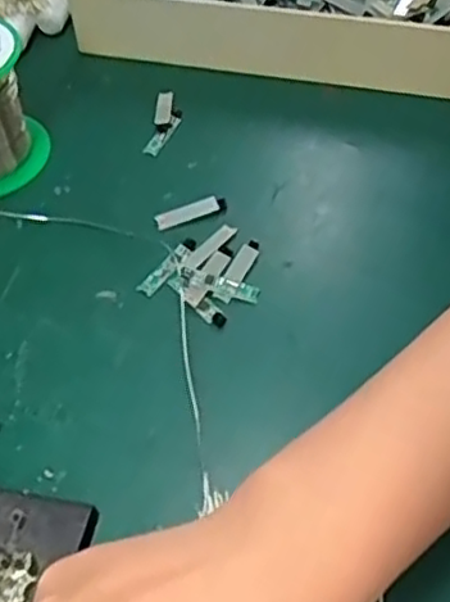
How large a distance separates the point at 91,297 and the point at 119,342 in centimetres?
2.9

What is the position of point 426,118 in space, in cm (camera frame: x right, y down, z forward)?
(11.5, -10.3, 43.5)

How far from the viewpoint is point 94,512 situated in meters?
0.30

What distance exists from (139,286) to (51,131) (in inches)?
4.83

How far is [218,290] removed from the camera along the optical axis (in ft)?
1.19

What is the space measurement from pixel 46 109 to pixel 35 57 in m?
0.05

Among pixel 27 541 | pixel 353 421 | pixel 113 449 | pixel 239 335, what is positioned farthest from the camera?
pixel 239 335

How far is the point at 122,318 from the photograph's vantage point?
14.28 inches

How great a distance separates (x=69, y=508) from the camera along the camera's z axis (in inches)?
11.83

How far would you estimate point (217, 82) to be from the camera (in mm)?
457

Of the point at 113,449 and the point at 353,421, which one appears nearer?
the point at 353,421

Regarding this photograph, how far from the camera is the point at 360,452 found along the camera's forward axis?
0.26 m

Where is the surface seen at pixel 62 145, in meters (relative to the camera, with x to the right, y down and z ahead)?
(-0.089, -0.086, 0.431)

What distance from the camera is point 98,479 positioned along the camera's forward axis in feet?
1.04

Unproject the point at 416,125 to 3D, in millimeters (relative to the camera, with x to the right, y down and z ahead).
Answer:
(108, -99, 431)

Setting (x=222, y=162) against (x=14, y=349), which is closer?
(x=14, y=349)

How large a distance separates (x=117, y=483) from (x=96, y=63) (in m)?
0.27

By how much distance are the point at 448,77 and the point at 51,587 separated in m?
0.33

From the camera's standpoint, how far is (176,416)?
1.083 feet

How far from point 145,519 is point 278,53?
0.902 ft

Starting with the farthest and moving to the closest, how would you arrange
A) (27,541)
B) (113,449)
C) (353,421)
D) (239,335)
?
(239,335), (113,449), (27,541), (353,421)

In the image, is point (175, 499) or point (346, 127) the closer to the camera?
point (175, 499)

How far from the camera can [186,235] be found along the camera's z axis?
385mm
